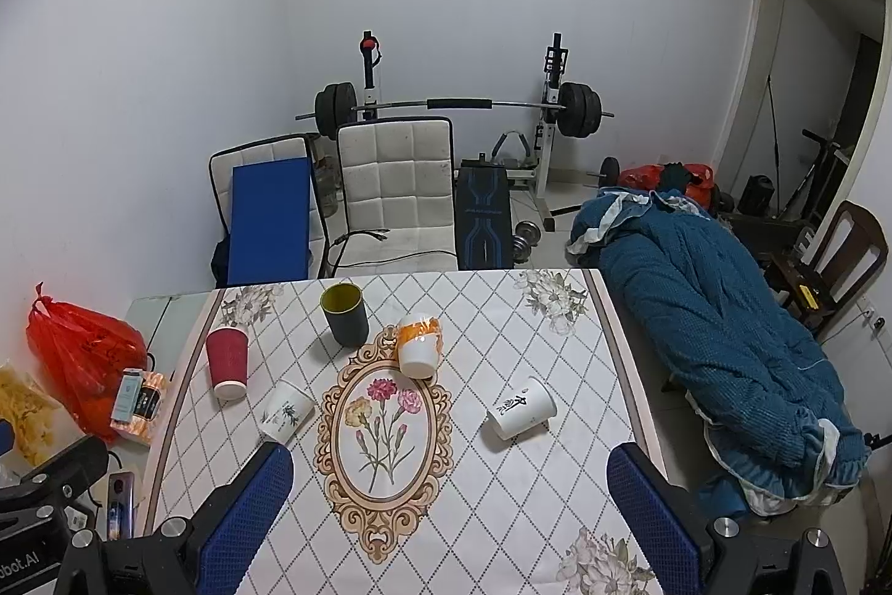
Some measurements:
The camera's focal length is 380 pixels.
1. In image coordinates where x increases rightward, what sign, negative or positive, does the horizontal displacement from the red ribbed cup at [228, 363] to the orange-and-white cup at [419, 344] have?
Positive.
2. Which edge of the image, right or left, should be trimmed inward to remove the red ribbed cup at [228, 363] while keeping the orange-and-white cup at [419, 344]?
Left.
